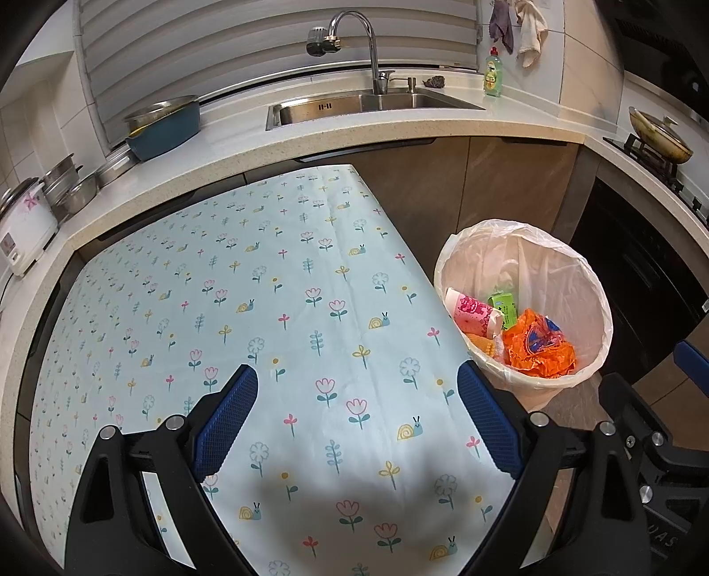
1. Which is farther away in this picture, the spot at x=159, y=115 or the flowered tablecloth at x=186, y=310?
spot at x=159, y=115
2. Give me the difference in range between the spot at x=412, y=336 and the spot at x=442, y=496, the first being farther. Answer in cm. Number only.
8.7
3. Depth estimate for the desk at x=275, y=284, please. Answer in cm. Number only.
28.2
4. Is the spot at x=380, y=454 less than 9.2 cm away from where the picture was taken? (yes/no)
No
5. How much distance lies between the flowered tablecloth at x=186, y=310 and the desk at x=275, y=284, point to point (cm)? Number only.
11.3
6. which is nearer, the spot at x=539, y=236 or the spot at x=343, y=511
spot at x=343, y=511
